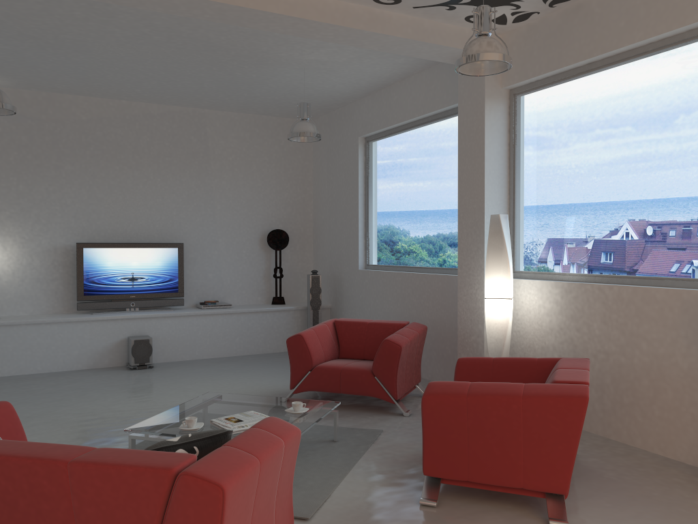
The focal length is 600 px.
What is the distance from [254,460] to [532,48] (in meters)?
4.52

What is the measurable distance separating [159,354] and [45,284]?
5.60ft

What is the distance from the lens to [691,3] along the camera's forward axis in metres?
4.10

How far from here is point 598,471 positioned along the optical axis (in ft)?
13.2

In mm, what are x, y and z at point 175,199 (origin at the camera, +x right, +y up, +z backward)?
(-2454, 882, -8549)

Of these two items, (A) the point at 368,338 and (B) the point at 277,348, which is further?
(B) the point at 277,348

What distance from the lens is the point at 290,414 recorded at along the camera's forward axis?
14.3 ft

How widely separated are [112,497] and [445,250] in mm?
5098

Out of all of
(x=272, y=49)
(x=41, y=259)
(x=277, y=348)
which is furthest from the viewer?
(x=277, y=348)

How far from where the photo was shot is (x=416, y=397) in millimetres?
6037

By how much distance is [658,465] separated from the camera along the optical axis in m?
4.13

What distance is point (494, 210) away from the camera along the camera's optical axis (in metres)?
5.73

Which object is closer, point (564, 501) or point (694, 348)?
point (564, 501)

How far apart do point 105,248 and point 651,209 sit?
6.42m

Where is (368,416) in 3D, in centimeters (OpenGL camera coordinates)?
(17, -137, -535)

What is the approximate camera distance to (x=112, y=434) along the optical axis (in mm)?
4833

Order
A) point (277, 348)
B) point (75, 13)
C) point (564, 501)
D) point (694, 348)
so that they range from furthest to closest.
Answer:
point (277, 348) → point (75, 13) → point (694, 348) → point (564, 501)

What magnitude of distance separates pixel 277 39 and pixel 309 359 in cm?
308

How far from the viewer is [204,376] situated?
7062mm

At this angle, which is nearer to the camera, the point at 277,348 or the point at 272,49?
the point at 272,49

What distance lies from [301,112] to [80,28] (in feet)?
7.57

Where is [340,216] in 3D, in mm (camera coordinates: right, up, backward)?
(-123, 654, -8717)

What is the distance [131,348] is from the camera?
7.42 meters
